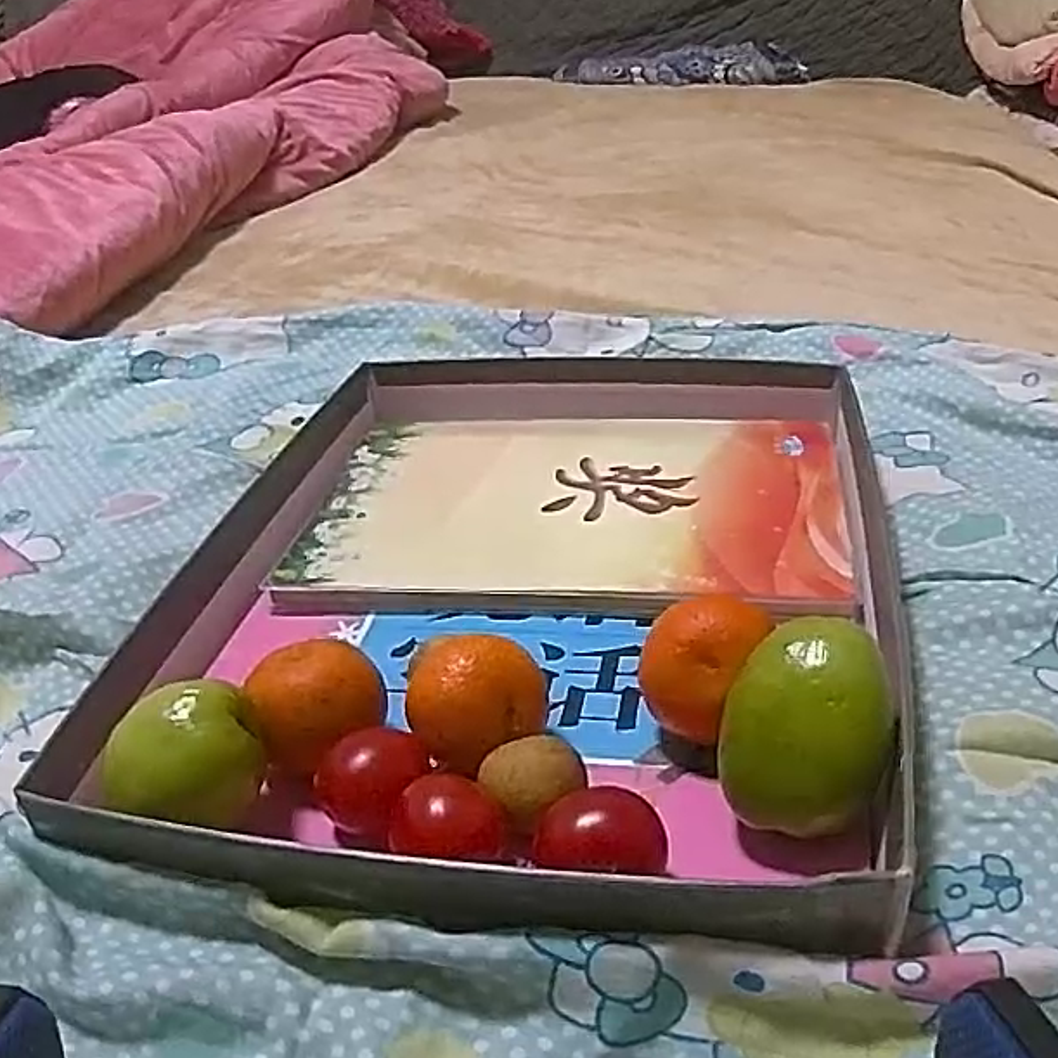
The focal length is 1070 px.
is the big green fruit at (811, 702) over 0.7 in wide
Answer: yes
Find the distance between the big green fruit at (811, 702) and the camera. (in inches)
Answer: 9.4 in
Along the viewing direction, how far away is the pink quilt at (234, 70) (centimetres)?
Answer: 136.4 cm
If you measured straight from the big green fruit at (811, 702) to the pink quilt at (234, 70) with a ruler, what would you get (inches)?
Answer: 60.4 in
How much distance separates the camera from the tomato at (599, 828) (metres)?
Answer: 0.237 m
